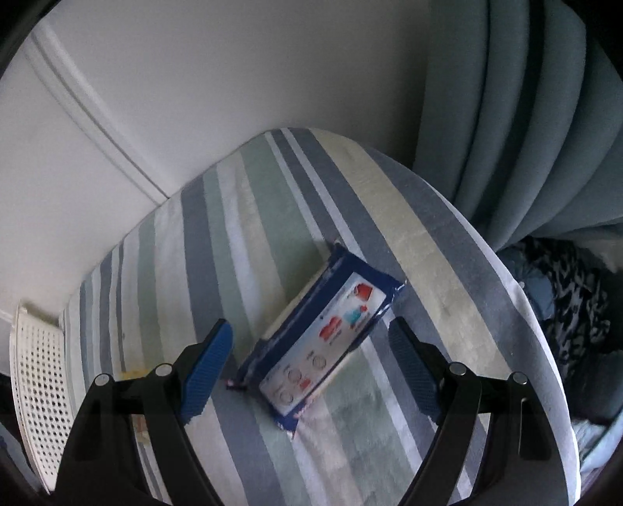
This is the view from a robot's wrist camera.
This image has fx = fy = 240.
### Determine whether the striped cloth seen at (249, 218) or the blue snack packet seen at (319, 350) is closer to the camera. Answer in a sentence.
Looking at the striped cloth seen at (249, 218) and the blue snack packet seen at (319, 350), the camera sits closer to the blue snack packet.

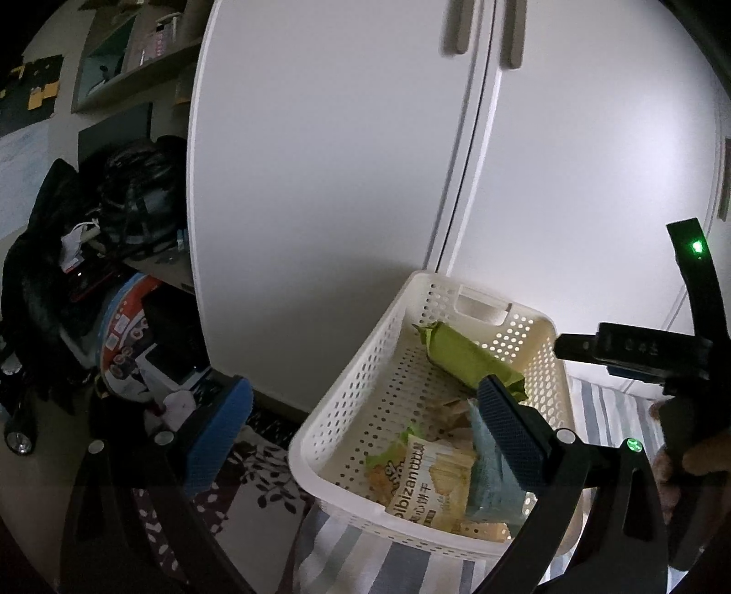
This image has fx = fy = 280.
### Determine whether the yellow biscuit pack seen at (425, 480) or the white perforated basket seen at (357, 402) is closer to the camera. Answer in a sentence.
Looking at the yellow biscuit pack seen at (425, 480) and the white perforated basket seen at (357, 402), the camera sits closer to the yellow biscuit pack.

